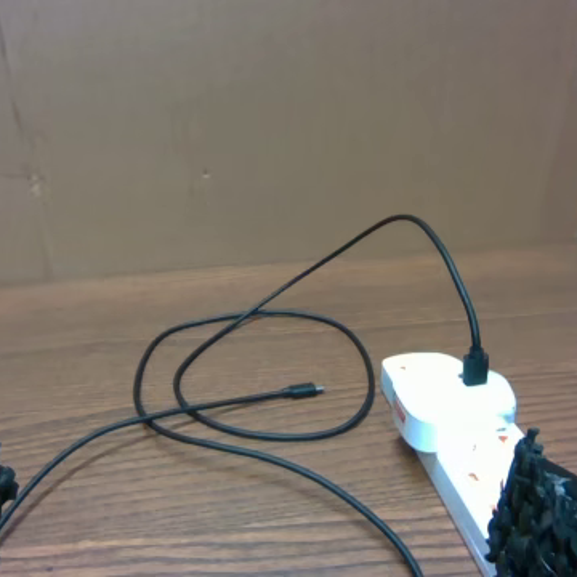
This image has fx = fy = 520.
Q: Please report the left/right offset of the connector at (298,391) from the gripper.
A: Should be 33 mm right.
Q: How far forward until the jaws are level with the connector at (298,391)?
A: About 258 mm, forward only.
